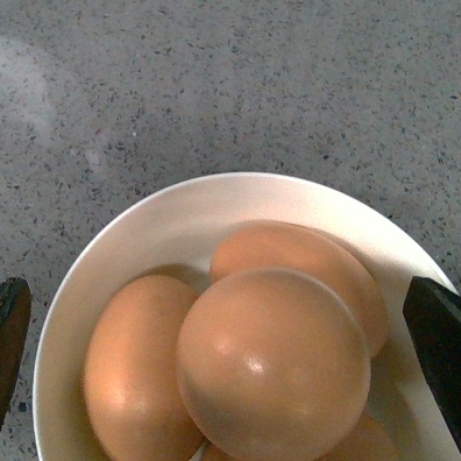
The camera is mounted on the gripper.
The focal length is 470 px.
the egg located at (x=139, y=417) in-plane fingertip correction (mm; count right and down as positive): -16, 43
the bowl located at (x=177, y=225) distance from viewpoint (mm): 154
